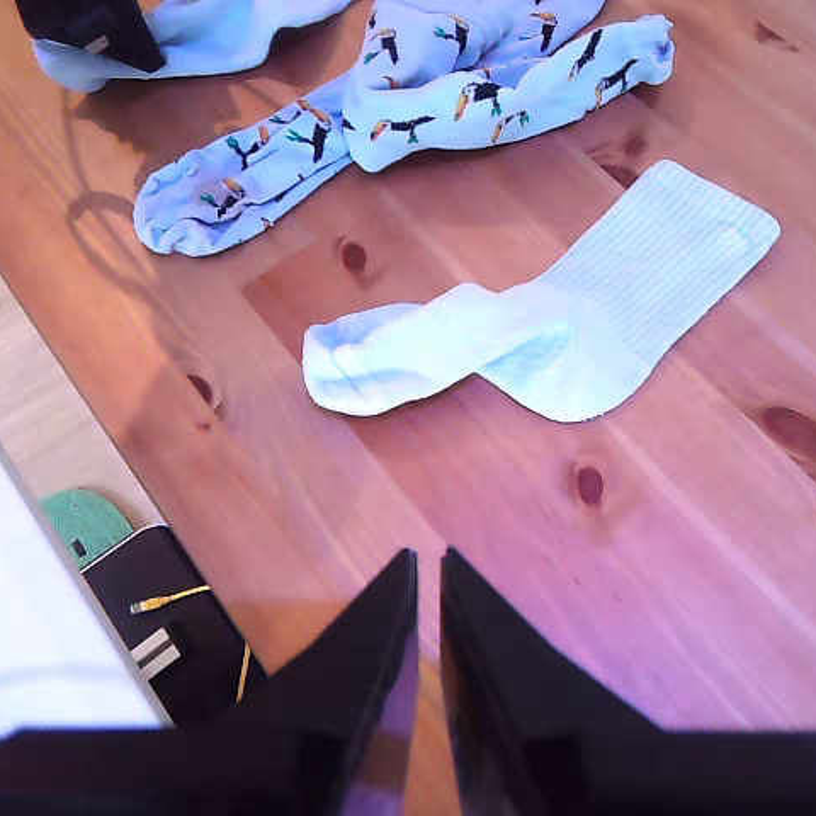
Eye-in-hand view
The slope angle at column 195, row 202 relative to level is 13°.
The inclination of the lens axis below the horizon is 66°.
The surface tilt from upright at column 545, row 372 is 52°.
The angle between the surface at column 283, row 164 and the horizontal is 13°.
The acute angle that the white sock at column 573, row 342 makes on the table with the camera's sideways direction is 29°.
